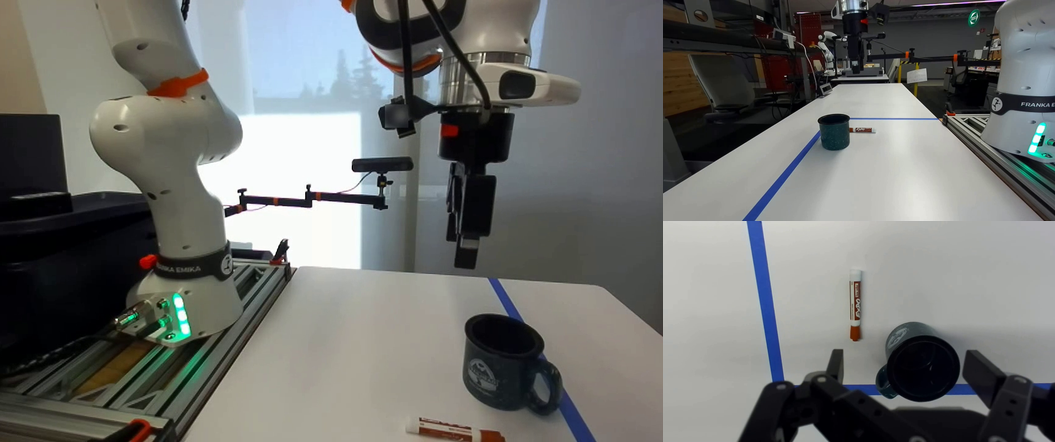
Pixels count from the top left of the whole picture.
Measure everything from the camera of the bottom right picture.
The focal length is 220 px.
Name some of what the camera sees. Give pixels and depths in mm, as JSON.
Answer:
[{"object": "cup", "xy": [921, 362], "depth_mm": 399}]

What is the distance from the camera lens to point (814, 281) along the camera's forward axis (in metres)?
0.375

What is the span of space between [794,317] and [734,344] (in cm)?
12.7

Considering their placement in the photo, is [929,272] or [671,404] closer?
[929,272]

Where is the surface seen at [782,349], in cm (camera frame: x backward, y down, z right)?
(-41.7, 3.2, -14.3)

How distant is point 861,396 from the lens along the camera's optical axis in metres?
0.095

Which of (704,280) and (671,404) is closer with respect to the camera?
(704,280)

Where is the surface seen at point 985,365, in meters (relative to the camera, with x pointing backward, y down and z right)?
(-0.133, 0.019, 0.074)

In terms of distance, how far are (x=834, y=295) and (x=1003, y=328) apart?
29.7 centimetres

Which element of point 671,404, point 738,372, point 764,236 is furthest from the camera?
point 671,404

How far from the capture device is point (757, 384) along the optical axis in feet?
1.452

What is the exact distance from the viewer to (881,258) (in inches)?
14.20

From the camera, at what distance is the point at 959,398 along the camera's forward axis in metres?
0.439

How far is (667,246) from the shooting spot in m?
0.366

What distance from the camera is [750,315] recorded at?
39.8 cm

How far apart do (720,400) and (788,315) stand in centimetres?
24.1

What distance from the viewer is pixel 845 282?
1.230 ft

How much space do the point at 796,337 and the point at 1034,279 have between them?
1.349 ft
